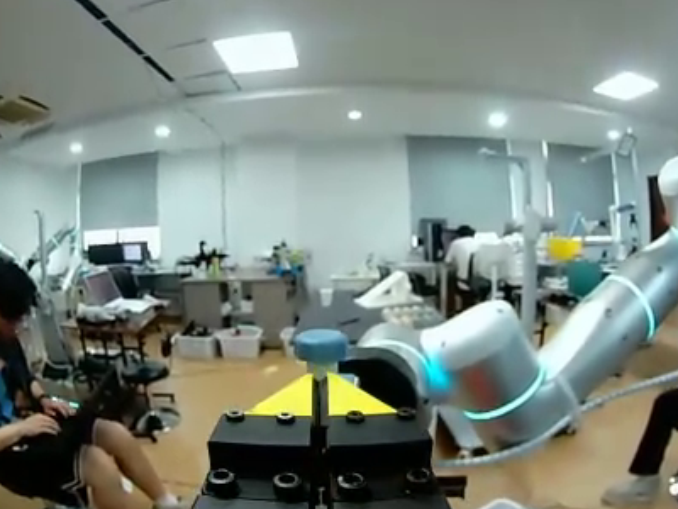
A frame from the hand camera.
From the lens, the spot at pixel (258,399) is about 2426 millimetres away.
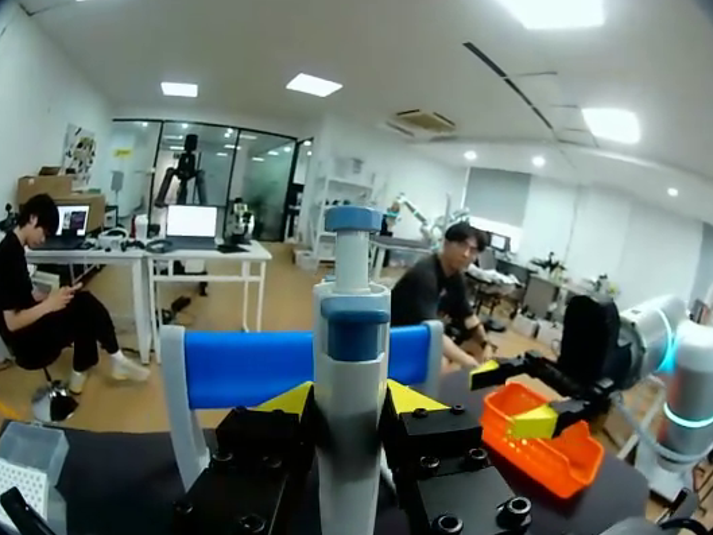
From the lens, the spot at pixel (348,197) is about 4924 millimetres away.
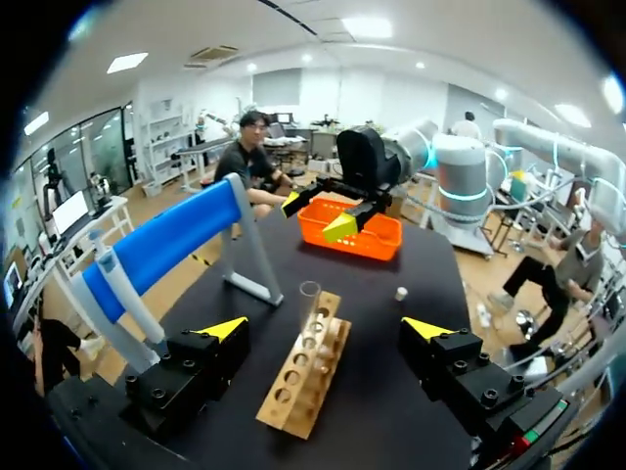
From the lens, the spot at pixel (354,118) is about 4382 millimetres away.
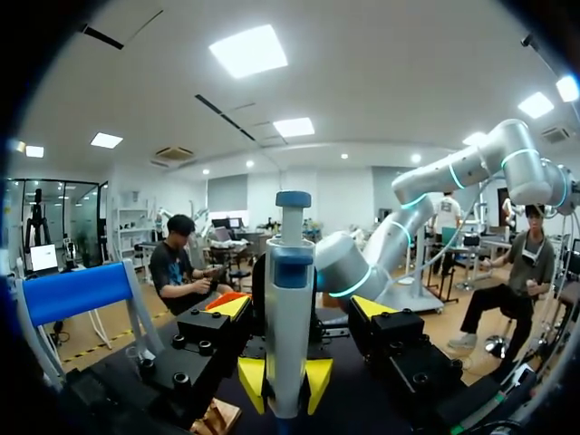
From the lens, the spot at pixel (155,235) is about 3920 millimetres away.
